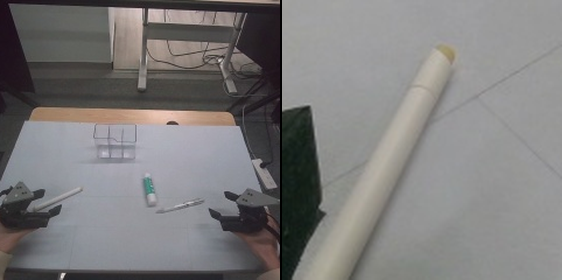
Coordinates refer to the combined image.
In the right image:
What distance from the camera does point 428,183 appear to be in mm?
166

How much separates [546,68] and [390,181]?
9.6cm

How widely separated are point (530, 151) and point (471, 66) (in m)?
0.052

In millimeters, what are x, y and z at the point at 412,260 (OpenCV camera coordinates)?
(-3, 41, 148)

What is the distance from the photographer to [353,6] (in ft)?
0.739

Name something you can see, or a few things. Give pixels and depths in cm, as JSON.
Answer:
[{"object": "white pen", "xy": [363, 210], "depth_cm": 14.9}]

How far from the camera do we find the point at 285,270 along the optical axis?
0.088 meters

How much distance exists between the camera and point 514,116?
0.188m

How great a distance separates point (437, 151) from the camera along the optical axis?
17.5cm

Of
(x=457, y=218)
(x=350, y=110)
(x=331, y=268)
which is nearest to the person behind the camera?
(x=331, y=268)

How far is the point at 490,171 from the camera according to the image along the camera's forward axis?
17.1 cm

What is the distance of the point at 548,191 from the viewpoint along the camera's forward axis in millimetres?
166

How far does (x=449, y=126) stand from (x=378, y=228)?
5.3cm

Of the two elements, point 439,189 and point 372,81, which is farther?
point 372,81

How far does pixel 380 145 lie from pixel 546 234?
69 millimetres

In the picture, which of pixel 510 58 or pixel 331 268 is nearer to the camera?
pixel 331 268

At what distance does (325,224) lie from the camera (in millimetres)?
155

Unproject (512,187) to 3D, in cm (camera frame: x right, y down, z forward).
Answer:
(3.5, 1.8, 16.7)
